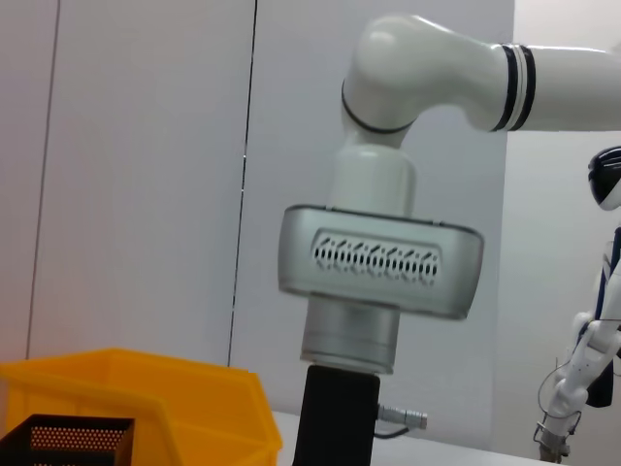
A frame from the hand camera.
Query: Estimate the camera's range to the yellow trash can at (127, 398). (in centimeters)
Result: 45.5
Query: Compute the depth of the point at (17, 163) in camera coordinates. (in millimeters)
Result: 552
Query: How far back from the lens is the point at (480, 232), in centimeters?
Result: 83.9
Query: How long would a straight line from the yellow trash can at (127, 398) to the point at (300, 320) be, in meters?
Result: 0.473
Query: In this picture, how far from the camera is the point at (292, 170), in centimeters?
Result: 92.5
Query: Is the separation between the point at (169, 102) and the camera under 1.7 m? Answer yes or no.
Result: yes
